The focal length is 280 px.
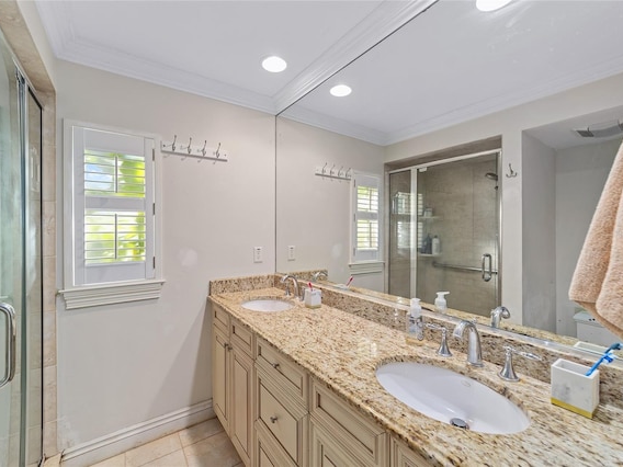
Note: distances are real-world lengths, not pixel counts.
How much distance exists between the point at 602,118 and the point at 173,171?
6.73 ft

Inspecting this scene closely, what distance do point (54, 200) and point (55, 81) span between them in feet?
2.15

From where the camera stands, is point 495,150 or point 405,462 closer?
point 405,462

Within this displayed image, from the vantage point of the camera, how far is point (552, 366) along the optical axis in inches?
32.6

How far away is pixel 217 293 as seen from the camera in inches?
80.7

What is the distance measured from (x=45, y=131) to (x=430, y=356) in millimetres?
2207

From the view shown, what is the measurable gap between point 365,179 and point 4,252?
179 cm

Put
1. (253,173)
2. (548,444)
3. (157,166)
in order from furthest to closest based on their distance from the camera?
(253,173)
(157,166)
(548,444)

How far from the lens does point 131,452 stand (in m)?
1.70

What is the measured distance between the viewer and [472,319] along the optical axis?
1.21 metres

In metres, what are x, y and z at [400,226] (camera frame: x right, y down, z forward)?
(0.47, -0.04, 1.53)

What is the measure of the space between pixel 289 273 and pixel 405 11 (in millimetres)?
1752

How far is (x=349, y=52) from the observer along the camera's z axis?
1.63 metres

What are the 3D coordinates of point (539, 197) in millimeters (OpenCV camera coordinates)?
(808, -127, 1038)

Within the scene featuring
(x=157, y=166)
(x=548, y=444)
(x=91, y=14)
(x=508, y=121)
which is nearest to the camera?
(x=548, y=444)

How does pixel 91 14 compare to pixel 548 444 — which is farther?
pixel 91 14

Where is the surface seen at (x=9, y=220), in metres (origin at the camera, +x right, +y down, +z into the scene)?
(-1.32, -0.05, 1.20)

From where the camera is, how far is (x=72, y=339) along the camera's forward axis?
158 cm

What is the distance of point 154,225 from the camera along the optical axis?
179 cm

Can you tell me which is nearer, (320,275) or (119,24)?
(119,24)

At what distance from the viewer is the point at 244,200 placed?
2187mm

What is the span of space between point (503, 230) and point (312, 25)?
1.35 m

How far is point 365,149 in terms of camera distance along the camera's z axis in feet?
5.78
